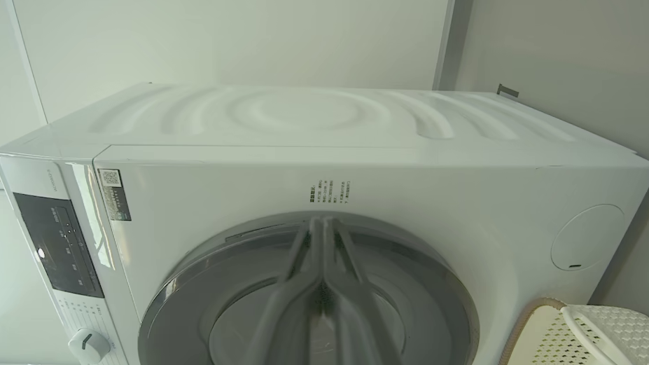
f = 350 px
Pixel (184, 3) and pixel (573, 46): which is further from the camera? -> Pixel (184, 3).
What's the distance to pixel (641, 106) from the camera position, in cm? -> 44.4 cm.
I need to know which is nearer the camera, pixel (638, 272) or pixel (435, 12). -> Pixel (638, 272).
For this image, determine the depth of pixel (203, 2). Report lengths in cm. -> 87.1 cm.
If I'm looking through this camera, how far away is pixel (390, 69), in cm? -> 99.3 cm.
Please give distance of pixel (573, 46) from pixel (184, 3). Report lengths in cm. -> 82.3 cm.
